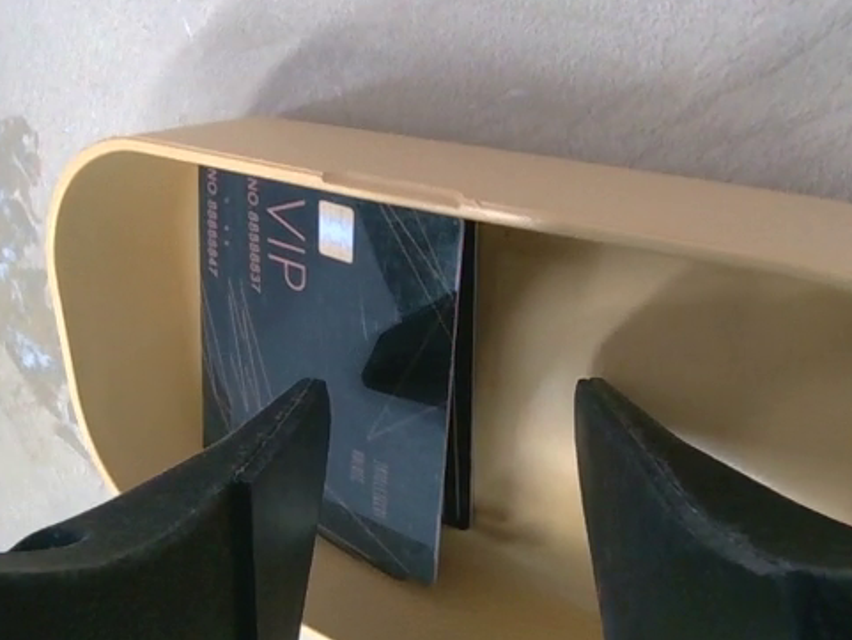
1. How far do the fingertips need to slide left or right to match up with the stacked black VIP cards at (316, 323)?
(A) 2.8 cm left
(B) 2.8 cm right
(A) 2.8 cm left
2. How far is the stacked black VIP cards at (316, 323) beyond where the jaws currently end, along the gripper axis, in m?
0.016 m
